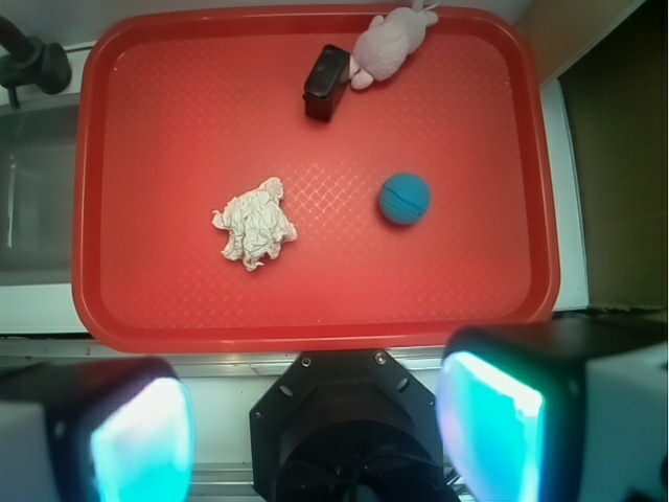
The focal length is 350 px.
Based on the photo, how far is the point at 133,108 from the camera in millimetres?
290

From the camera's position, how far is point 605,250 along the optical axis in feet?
0.90

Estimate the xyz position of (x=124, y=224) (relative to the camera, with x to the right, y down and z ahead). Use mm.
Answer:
(-159, -26, 280)

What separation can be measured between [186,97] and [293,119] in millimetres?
95

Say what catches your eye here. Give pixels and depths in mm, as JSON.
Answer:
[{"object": "sink", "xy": [37, 200], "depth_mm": 280}, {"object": "blue ball", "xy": [405, 198], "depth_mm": 251}, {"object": "black box", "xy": [326, 83], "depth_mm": 254}, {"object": "crumpled white paper", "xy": [253, 222], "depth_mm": 244}, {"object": "tray", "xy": [137, 126], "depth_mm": 288}, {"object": "tap", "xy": [31, 63], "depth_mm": 258}]

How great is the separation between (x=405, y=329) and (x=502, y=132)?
0.20m

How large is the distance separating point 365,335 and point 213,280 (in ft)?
0.42

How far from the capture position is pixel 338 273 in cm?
28.2

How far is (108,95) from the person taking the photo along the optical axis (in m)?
0.29

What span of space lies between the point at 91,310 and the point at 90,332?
0.02 m

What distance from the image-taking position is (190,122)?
29.1cm

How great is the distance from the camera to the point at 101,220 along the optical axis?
0.28 m

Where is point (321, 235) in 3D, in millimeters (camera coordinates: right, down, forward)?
(3, -17, 284)

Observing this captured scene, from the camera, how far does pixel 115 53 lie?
11.42 inches

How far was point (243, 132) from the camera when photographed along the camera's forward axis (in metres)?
0.29
